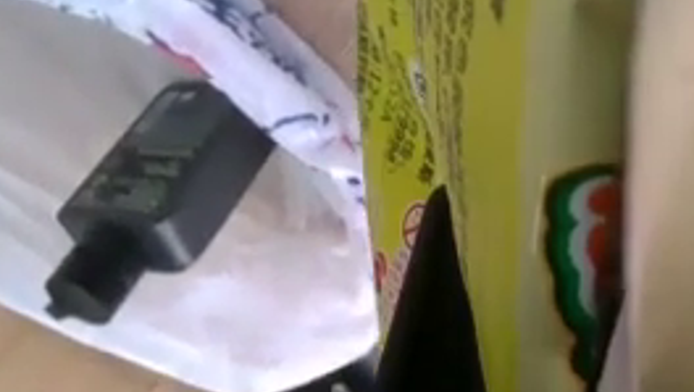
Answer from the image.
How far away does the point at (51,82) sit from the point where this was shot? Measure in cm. About 47.1 cm.
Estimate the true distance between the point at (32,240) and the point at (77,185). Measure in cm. About 5.1 cm.
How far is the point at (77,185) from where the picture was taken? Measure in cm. About 42.1 cm.
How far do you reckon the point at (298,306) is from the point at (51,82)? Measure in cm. About 17.4 cm.
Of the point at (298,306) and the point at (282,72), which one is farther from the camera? The point at (298,306).
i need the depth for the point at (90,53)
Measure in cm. About 46.8 cm.
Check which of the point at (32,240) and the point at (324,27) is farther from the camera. The point at (32,240).
